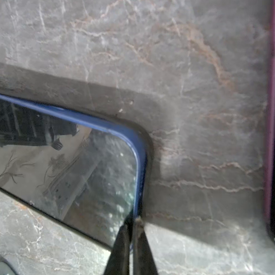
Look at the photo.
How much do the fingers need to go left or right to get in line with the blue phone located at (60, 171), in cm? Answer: Left 4.1cm.
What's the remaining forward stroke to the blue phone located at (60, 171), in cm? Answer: 2.8cm.
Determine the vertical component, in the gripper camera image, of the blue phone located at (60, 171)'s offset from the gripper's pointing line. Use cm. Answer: Up 1.6cm.
